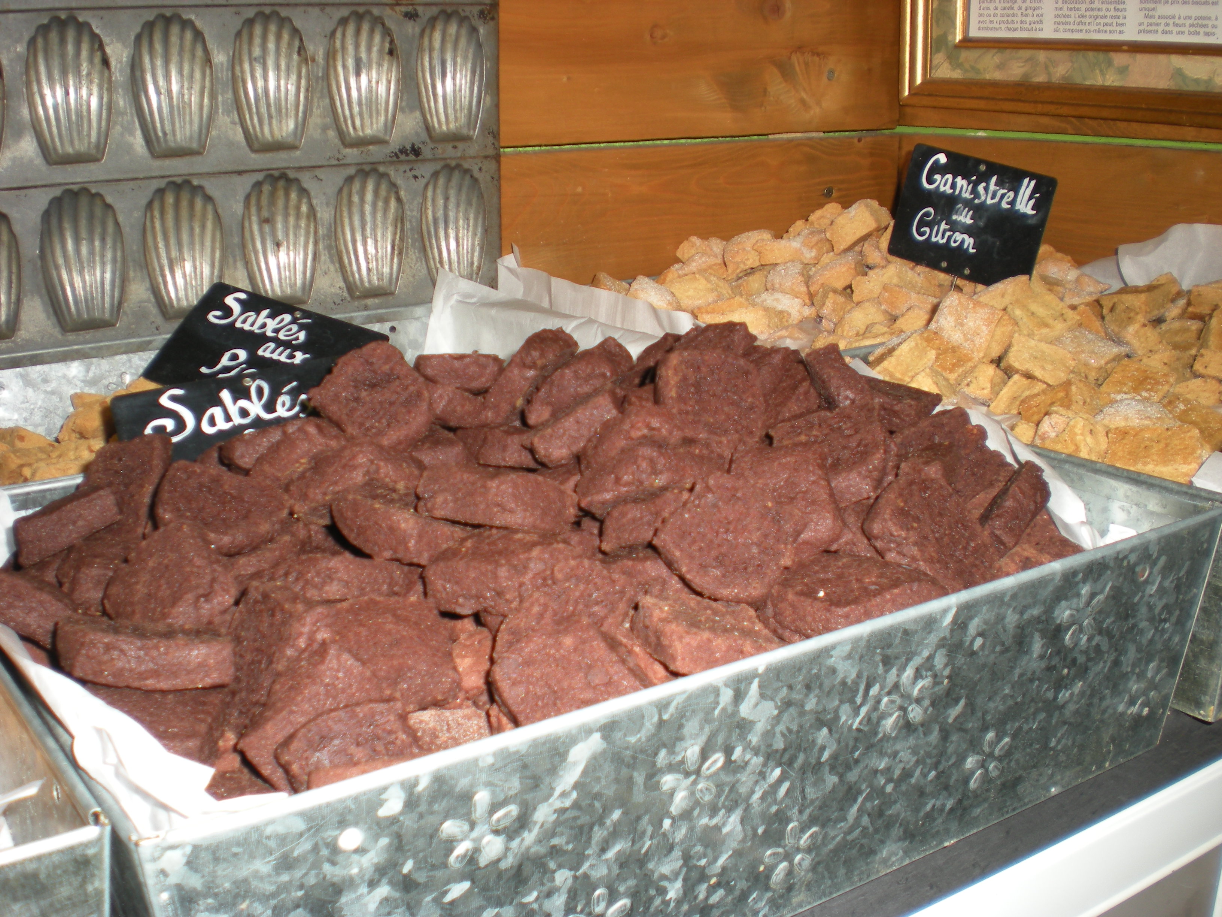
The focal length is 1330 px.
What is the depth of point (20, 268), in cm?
65.3
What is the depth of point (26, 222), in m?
0.651
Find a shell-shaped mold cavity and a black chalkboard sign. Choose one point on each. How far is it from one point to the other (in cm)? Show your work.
Shell-shaped mold cavity: pixel (69, 91), depth ~ 64.0 cm
Black chalkboard sign: pixel (251, 338), depth ~ 64.0 cm
Difference in the image plane ~ 14.8 cm
Depth difference = 64.0 - 64.0 = 0.0 cm
Total distance = sqrt(difference in the image plane**2 + depth difference**2) = sqrt(14.8**2 + 0.0**2) = 14.8 cm
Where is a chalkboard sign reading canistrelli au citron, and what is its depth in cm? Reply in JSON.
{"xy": [970, 215], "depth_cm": 78.3}
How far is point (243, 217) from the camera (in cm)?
70.2
